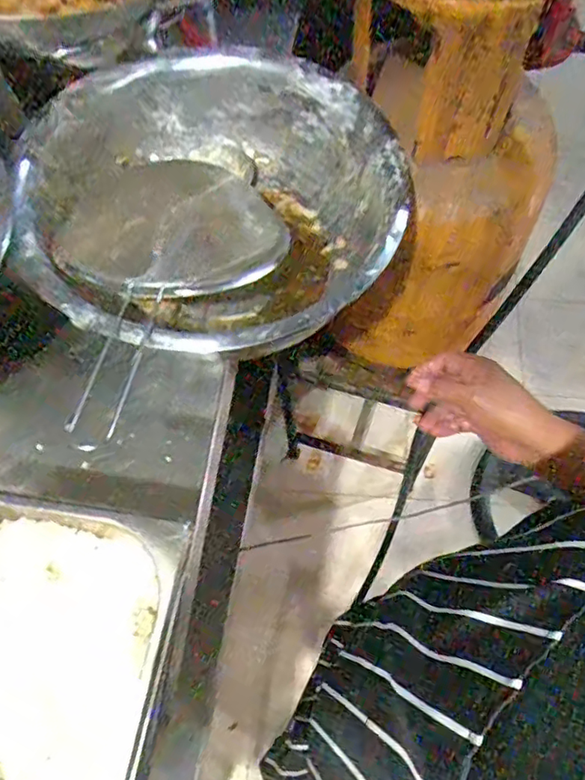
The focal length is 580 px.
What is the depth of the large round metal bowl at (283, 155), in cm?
56.5
